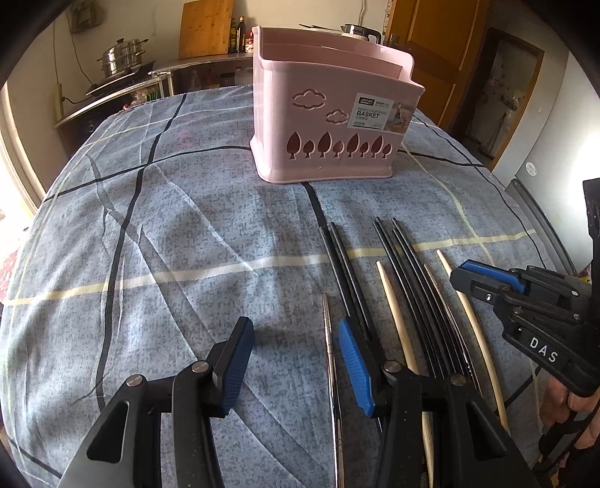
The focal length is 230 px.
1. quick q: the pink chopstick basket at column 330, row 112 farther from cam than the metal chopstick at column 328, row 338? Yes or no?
yes
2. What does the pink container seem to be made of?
It seems to be made of plastic.
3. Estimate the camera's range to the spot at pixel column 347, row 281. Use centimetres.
about 14.8 centimetres
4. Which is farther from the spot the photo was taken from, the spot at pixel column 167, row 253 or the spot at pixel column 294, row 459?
the spot at pixel column 167, row 253
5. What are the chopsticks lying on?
a blue-grey cloth
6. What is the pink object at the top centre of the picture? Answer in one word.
basket
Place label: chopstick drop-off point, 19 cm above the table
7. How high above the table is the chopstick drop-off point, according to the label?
19 cm
